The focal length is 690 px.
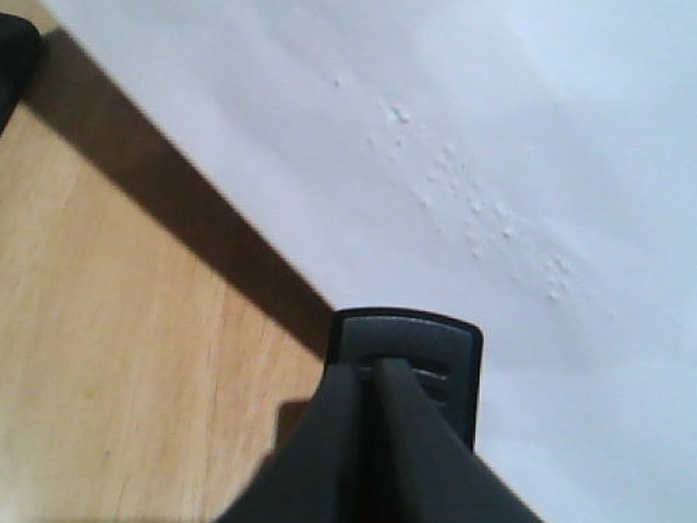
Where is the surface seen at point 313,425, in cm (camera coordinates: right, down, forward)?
(-0.5, 2.2, 9.4)

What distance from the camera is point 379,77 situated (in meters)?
0.19

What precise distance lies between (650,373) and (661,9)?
0.332ft

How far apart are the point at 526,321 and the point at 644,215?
4.4 centimetres

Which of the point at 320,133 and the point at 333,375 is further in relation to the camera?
the point at 320,133

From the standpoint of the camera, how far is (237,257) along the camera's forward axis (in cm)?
23.2

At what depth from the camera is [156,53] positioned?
18.4 cm

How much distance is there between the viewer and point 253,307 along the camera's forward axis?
0.738 ft

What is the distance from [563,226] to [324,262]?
68mm

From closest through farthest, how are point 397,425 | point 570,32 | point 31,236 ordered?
point 397,425, point 570,32, point 31,236

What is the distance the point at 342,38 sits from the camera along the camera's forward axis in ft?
0.61

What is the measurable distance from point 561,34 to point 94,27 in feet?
0.40

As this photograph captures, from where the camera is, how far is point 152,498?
0.654 ft

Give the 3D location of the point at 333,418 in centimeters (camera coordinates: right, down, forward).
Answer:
(-0.2, 2.1, 9.6)

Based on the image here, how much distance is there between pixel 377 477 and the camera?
0.326 ft

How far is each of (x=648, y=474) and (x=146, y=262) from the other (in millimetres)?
167

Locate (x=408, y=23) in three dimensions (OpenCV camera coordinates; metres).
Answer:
(0.016, -0.064, 0.183)

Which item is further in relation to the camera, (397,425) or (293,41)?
(293,41)

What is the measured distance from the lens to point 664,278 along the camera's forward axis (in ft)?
0.64

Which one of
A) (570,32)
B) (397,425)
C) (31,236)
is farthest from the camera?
(31,236)

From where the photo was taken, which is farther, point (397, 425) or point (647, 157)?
point (647, 157)

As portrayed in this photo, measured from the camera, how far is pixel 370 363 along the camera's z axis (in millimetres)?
121

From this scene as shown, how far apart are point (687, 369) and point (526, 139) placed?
3.23 inches
